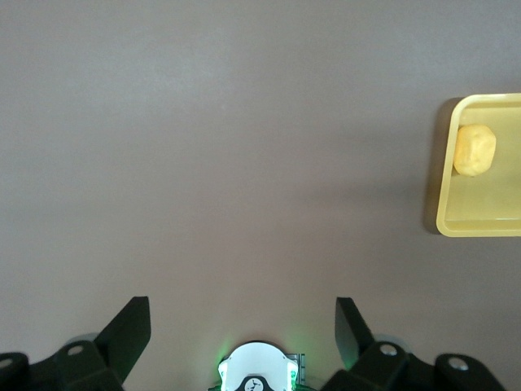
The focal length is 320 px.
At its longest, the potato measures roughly 0.088 meters.
